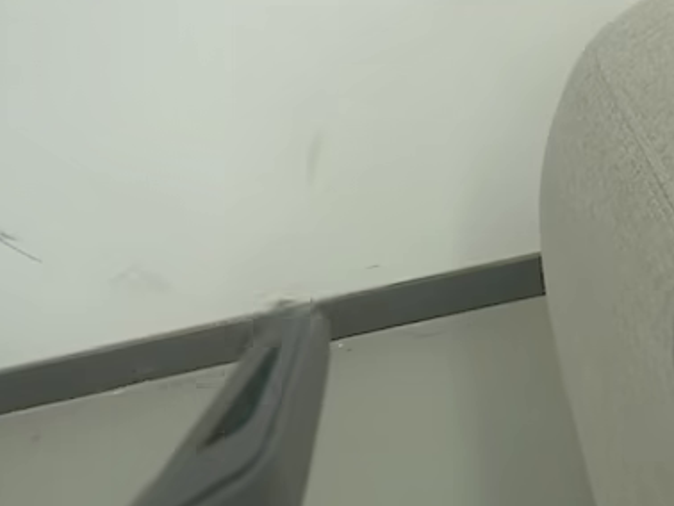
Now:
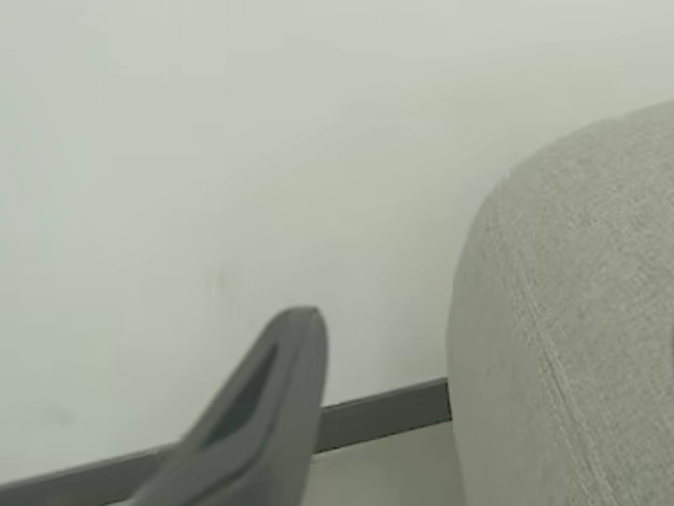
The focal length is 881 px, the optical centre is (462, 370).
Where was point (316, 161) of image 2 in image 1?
[409, 21]
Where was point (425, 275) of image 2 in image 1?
[513, 143]
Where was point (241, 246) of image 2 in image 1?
[333, 111]
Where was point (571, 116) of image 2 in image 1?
out of view
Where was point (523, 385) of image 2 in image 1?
[639, 200]
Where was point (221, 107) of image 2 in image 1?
out of view
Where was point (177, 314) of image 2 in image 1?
[269, 180]
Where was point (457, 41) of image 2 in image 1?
out of view
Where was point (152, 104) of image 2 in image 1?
out of view
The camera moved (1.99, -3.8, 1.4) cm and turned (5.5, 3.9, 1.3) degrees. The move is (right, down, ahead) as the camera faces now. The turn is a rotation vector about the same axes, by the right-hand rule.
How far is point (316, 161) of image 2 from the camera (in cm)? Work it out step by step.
Match in image 1: (409, 21)
Lens distortion: small
Corrected for the turn = (409, 21) rotated by (-5.5, -3.9, -1.3) degrees = (344, 116)
Disparity in y = 116 − 161 = -45 px
Pixels from centre = 116 − 370 = -254 px
Depth = (focal length × move down − pixels from centre × move ahead) / disparity = (881 × (-3.8) − (-254) × 1.4) / (-45) = (-3347.8 − (-355.6)) / (-45) = -2992.2 / (-45) = 66.5 cm
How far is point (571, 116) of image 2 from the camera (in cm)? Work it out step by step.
Match in image 1: out of view, so can't triangulate
Estimated depth ≈ 67.7 cm
